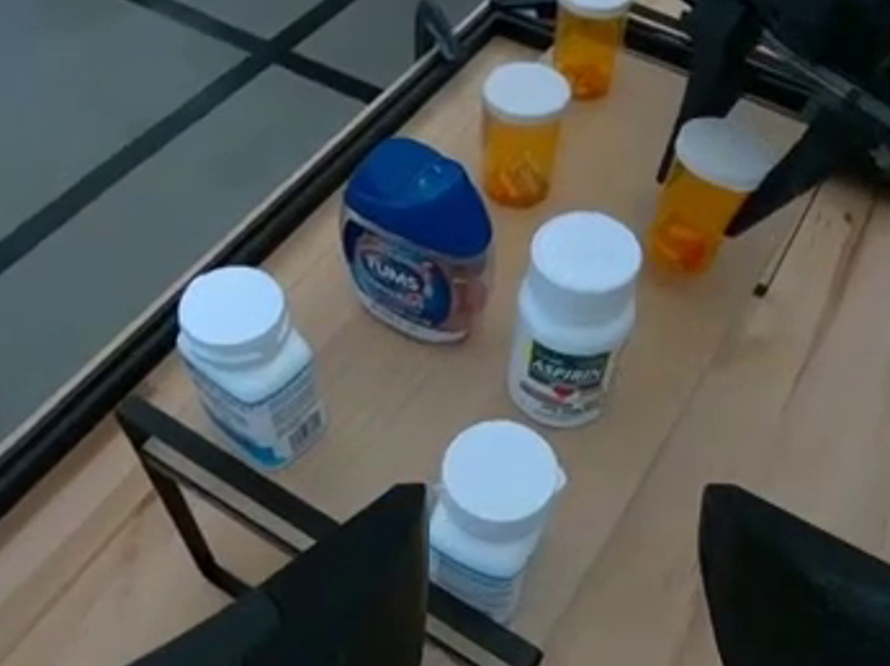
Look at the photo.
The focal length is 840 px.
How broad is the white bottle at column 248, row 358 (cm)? about 4.5 cm
